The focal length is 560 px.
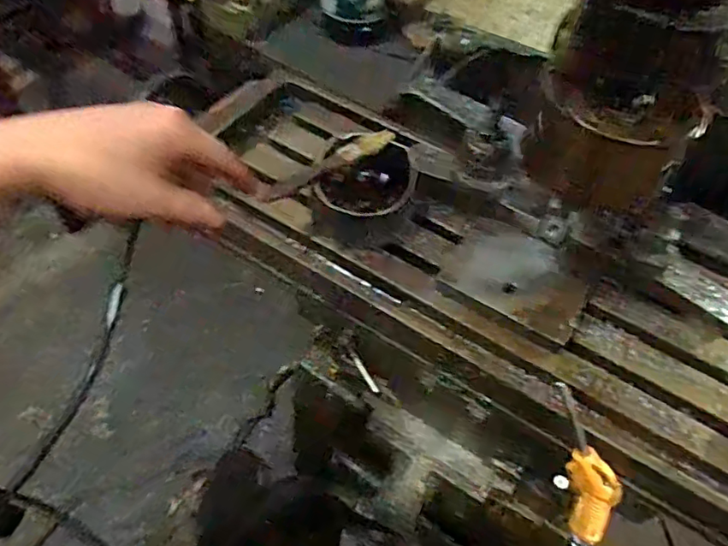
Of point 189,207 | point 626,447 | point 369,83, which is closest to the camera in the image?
point 189,207

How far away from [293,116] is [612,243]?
0.42m

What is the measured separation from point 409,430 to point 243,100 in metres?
0.45

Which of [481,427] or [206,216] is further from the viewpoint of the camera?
[481,427]

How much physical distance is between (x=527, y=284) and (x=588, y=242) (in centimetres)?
7.9

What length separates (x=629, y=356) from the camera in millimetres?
515

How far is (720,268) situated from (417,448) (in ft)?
1.21

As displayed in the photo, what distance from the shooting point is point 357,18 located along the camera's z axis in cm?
149.3

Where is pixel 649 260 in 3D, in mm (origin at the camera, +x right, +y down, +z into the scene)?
(271, -12, 534)

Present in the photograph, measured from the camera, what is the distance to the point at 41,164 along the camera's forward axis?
0.28 m

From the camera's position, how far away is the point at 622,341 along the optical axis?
52.2cm

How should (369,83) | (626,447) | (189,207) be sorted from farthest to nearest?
(369,83)
(626,447)
(189,207)

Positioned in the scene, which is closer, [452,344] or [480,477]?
[452,344]

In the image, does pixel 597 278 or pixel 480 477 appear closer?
pixel 597 278

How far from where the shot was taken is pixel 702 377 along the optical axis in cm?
51.7

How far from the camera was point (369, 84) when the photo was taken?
1.57 metres

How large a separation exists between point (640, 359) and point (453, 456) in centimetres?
22.6

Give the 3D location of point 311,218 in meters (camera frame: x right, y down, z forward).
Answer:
(-0.053, -0.056, 0.577)

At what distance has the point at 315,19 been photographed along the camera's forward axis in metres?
1.48

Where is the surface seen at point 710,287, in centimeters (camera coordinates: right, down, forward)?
(32.3, 1.4, 52.3)

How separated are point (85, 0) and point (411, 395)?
1.02 metres

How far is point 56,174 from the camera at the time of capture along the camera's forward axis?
0.28 metres

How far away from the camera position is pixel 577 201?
548 millimetres
